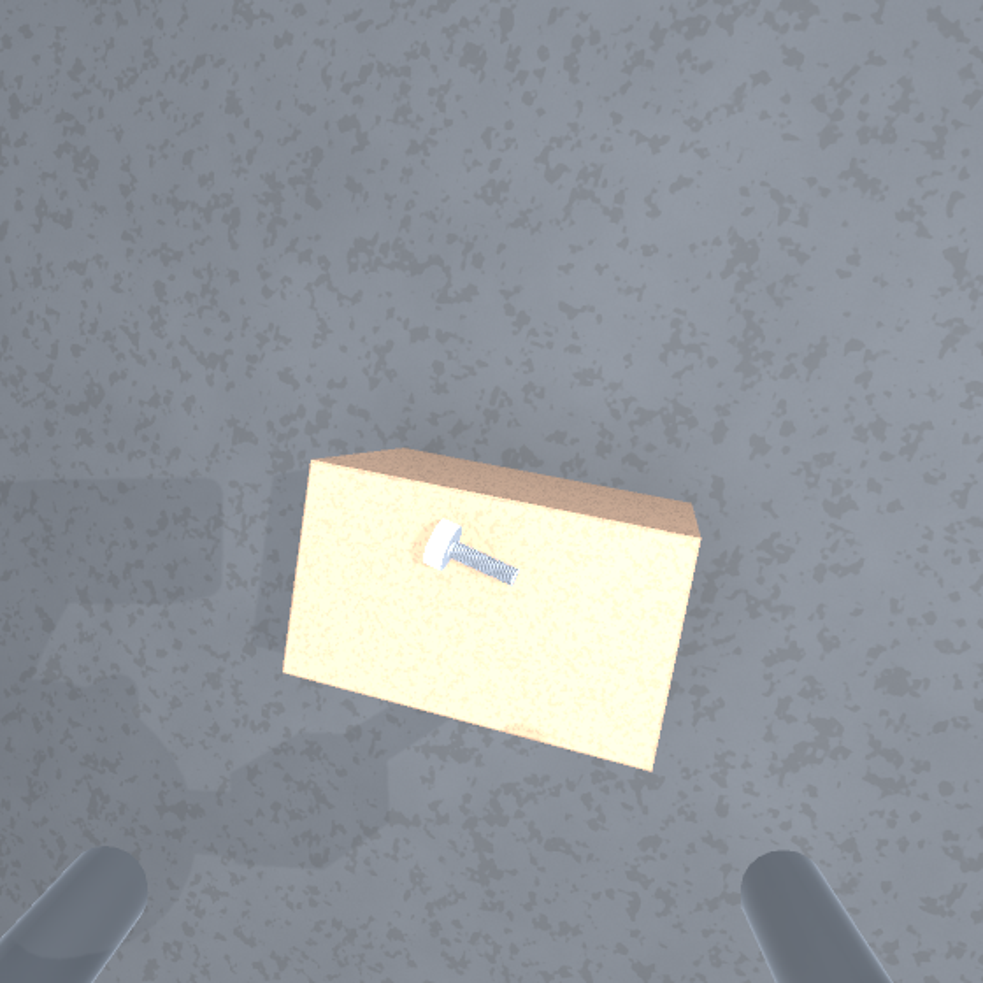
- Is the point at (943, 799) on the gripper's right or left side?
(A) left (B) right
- B
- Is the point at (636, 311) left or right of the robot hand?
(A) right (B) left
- A
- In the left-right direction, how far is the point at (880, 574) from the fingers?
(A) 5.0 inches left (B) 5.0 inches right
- B
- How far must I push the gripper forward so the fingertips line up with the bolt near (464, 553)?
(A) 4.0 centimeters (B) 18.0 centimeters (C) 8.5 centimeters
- C
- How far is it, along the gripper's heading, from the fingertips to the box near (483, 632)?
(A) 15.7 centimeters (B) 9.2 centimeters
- B
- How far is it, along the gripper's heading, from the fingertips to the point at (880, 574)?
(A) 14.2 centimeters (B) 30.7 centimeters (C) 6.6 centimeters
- A
